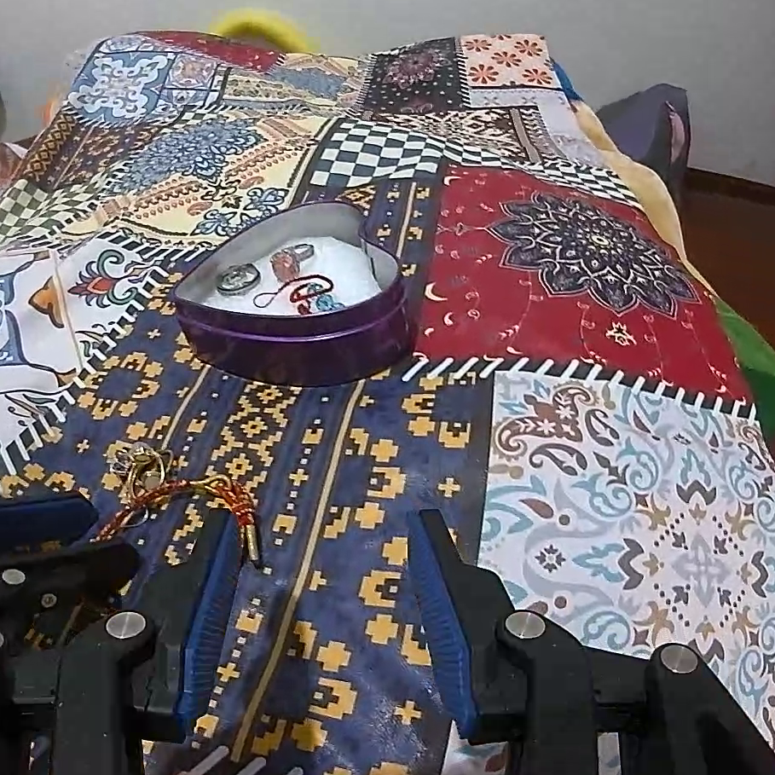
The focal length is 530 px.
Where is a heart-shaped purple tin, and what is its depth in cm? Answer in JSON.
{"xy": [322, 349], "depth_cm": 20.0}
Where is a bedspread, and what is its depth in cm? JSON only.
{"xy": [573, 403], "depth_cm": 17.4}
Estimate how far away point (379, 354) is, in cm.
20.8
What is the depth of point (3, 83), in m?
1.300
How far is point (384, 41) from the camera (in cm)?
119.3
